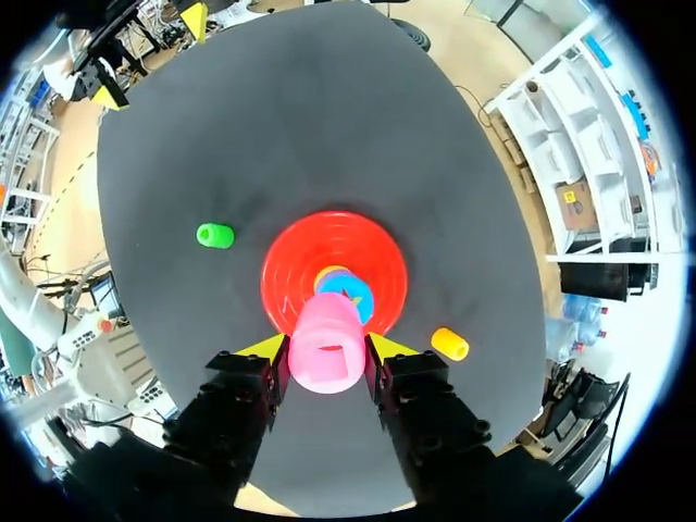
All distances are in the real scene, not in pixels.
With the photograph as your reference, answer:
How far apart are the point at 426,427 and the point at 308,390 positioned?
270mm

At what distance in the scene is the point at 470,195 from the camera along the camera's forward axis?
0.950ft

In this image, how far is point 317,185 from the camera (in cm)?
27.4

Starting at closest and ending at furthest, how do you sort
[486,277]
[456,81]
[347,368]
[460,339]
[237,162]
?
[347,368] → [460,339] → [237,162] → [486,277] → [456,81]

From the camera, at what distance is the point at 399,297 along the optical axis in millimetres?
259

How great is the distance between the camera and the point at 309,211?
0.274m

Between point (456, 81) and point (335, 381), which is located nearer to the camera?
point (335, 381)

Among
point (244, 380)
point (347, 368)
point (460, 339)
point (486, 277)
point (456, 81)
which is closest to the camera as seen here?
point (244, 380)

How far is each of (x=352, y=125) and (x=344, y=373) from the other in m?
0.295

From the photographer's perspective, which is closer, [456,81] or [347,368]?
[347,368]

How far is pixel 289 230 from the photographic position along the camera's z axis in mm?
251

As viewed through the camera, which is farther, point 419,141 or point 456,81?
point 456,81

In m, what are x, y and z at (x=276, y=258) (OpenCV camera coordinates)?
(-0.064, 0.005, 0.249)

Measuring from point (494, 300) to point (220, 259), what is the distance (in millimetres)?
400

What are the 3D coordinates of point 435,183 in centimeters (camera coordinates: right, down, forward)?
(13.8, -9.8, 28.5)

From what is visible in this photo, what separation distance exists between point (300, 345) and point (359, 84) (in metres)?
0.355

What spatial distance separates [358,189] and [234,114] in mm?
214

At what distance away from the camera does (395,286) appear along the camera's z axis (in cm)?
25.8

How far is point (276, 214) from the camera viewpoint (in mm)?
271

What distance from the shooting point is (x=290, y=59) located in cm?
27.1

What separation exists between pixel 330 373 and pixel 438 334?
0.246 metres

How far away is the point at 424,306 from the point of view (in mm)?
284

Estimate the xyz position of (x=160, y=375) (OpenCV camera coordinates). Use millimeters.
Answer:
(-285, 199, 253)
